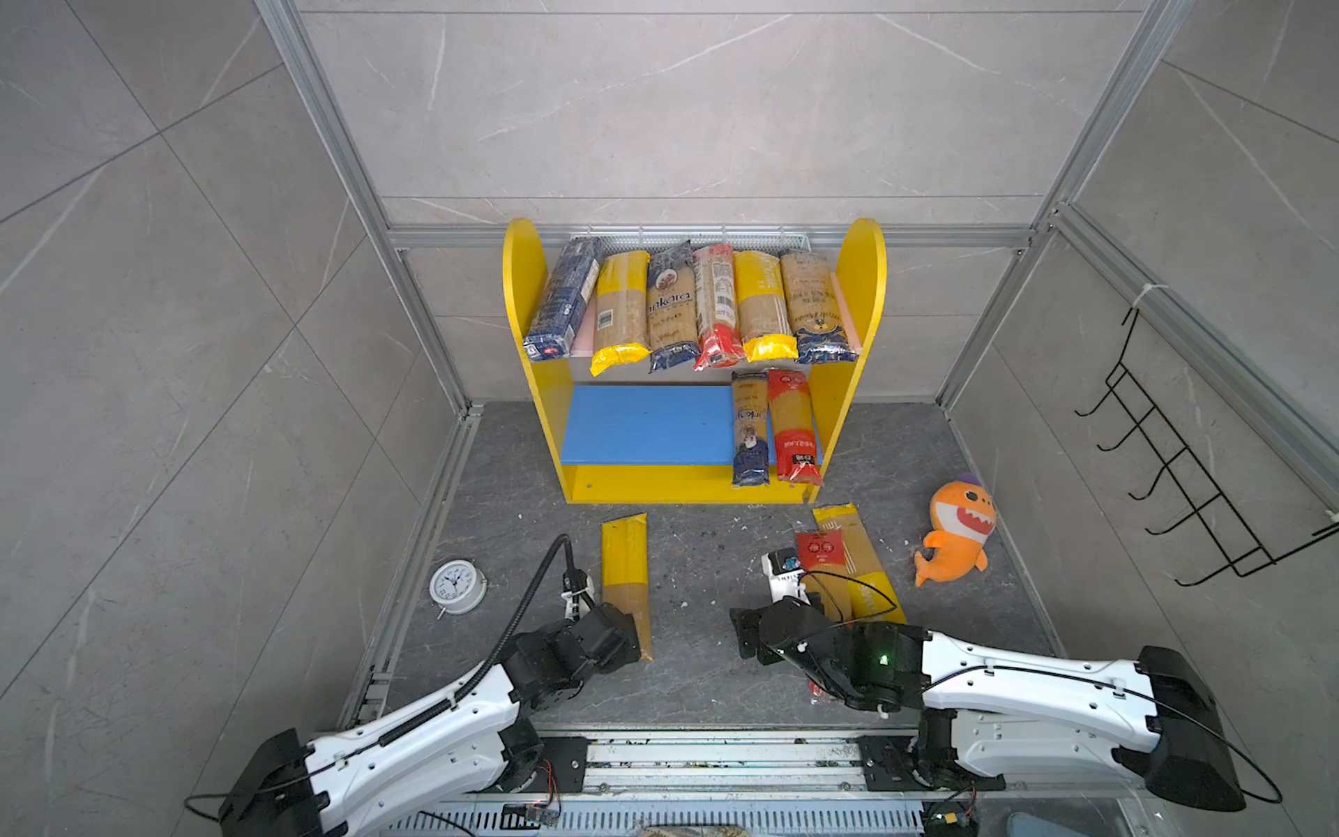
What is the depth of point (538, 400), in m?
0.813
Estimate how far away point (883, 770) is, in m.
0.743
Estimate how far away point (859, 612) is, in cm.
88.9
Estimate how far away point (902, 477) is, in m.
1.101
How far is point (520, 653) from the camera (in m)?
0.577
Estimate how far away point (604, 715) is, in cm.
80.0
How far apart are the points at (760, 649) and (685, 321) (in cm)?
45.5
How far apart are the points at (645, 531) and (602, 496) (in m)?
0.120
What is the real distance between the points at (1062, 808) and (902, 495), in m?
0.542
